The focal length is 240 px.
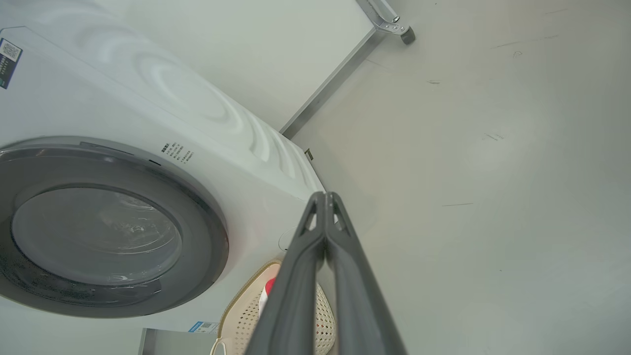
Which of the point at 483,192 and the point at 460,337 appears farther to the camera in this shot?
the point at 483,192

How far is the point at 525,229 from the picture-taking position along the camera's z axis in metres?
0.39

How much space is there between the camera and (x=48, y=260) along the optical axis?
0.47 meters

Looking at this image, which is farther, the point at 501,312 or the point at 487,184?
the point at 487,184

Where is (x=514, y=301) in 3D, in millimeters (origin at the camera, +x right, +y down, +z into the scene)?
(303, 187, 355)

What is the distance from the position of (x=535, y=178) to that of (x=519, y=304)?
0.22m

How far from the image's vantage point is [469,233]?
453 millimetres

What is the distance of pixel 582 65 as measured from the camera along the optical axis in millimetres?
448

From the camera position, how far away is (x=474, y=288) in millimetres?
401

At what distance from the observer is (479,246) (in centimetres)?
42.9

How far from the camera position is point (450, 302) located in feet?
1.36

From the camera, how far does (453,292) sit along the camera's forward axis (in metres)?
0.42

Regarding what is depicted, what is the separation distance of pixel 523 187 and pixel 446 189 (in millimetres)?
136

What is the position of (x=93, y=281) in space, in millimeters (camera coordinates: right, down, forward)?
(-485, 231, 517)

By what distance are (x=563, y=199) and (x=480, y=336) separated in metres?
0.26

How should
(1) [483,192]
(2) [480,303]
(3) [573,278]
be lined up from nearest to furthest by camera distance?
1. (3) [573,278]
2. (2) [480,303]
3. (1) [483,192]

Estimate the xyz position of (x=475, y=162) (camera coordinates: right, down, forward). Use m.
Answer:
(0.346, -0.031, 0.516)

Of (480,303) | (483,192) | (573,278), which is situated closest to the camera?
(573,278)

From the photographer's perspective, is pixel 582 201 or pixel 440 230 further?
pixel 440 230

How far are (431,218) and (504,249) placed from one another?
14.5 centimetres

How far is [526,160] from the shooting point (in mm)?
449

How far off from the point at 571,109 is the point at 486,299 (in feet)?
1.27

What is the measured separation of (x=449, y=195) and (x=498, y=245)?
13.8cm
